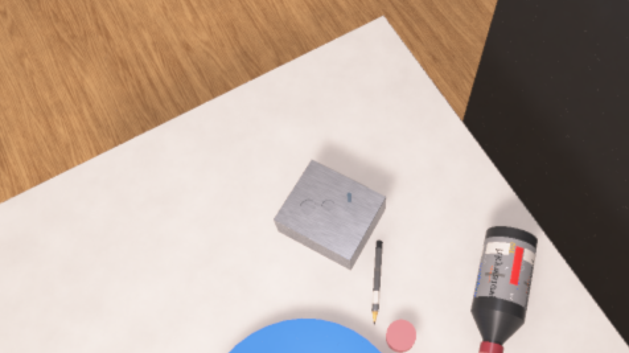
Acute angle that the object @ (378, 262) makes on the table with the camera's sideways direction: 84 deg
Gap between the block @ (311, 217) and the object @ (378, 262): 0.011 metres
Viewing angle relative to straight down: 23 deg
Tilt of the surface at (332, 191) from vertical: 90 deg
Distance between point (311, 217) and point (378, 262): 0.112 metres
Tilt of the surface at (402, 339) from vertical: 90 deg
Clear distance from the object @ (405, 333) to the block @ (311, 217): 0.092 metres
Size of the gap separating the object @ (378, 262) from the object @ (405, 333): 0.018 metres
